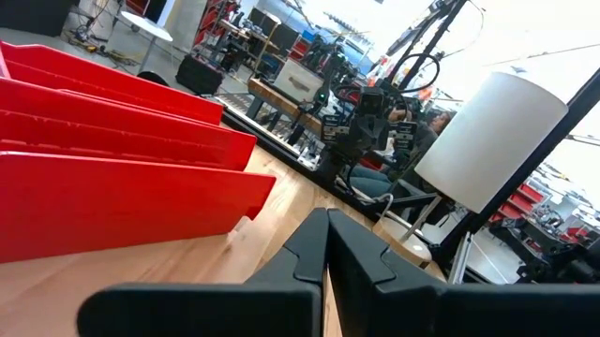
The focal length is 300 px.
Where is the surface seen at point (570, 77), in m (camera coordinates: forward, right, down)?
(3.506, 3.136, -1.097)

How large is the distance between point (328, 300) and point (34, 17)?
3.48 metres

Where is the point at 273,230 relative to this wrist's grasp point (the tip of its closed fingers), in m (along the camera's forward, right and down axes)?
(0.344, -0.053, 0.070)

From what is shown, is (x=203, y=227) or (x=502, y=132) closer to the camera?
(x=203, y=227)

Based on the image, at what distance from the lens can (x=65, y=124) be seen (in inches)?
10.59

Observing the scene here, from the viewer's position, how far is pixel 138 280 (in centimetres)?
26.1

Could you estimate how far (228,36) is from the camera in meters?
4.55

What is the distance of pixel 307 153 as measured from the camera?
0.85 metres

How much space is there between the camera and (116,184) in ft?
0.75

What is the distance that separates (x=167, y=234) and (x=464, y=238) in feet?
2.27

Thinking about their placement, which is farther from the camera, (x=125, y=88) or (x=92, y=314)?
(x=125, y=88)

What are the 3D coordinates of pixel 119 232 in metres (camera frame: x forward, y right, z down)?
(0.266, -0.161, 0.055)

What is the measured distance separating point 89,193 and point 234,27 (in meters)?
4.92

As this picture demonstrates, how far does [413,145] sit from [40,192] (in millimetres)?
585

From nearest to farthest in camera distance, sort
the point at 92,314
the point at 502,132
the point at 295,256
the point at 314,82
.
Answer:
the point at 92,314 → the point at 295,256 → the point at 502,132 → the point at 314,82

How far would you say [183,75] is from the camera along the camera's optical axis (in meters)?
3.48

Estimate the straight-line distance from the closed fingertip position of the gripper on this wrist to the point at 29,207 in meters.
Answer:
0.21

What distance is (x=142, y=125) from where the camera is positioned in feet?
1.04

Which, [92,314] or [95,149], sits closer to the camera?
[92,314]

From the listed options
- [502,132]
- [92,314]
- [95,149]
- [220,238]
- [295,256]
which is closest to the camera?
[92,314]

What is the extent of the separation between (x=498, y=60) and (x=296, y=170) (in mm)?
4384

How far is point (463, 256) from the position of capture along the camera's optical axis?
2.347 ft

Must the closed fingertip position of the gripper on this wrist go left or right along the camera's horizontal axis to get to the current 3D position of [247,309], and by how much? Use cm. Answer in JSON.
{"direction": "left", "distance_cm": 1.6}

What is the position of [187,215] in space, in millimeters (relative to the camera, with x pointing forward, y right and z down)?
(308, -116, 46)

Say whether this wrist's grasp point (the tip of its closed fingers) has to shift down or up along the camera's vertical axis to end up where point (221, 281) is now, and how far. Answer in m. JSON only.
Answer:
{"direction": "down", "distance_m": 0.095}

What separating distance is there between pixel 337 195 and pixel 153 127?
50.5 centimetres

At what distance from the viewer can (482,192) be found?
1.900ft
